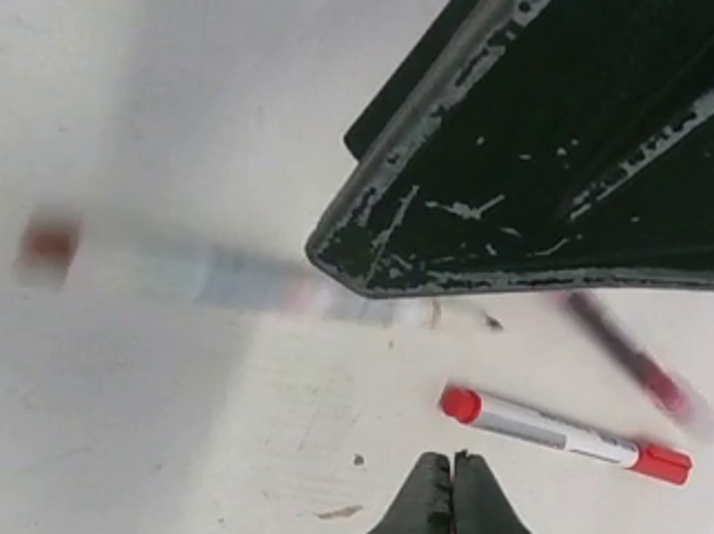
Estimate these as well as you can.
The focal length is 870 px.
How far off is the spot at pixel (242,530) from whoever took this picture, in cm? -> 23.0 cm
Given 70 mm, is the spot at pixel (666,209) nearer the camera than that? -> no
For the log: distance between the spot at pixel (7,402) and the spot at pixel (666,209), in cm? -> 14.5 cm
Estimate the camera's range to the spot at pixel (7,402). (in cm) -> 19.1 cm
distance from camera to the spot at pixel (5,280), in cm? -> 18.6 cm
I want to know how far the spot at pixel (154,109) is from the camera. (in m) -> 0.196 m
